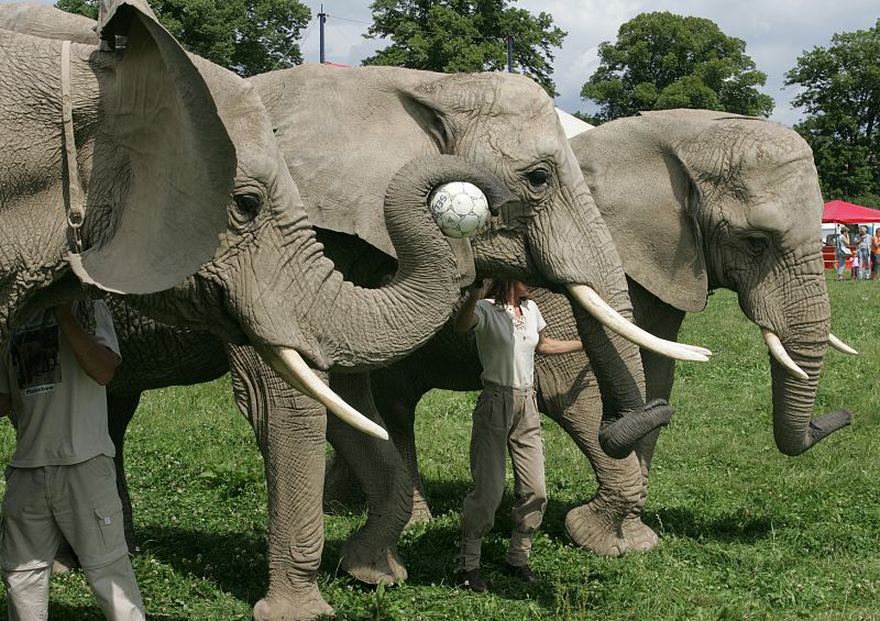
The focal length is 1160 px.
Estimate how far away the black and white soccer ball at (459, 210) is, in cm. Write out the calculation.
Opposite edges: (429, 209), (489, 209)
Actual span ~ 21.7 cm
Span in pixels = 489 - 429 = 60 px
Depth = focal length * actual span / span in pixels = 1160 * 21.7 / 60 = 419.5 cm
